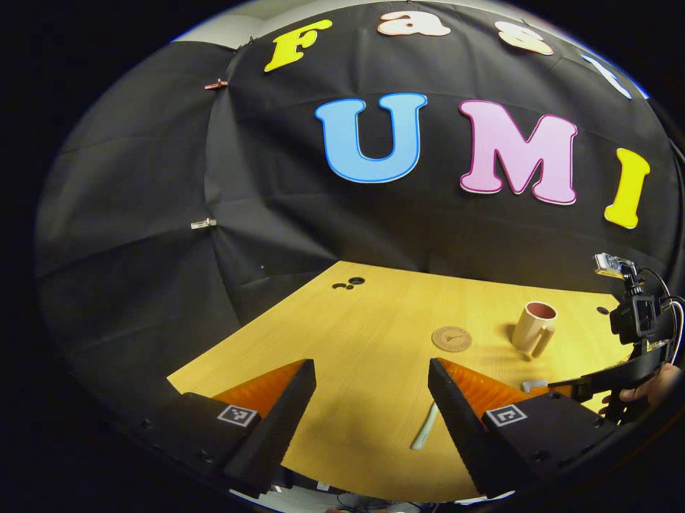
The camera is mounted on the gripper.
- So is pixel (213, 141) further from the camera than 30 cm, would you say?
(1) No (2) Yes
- 2
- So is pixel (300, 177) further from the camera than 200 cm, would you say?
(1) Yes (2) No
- 2
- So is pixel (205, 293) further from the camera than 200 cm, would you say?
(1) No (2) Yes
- 1
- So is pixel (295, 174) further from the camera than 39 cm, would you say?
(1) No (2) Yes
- 2
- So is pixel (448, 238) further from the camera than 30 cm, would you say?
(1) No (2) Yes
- 2
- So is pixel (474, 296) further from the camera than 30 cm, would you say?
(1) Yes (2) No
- 1
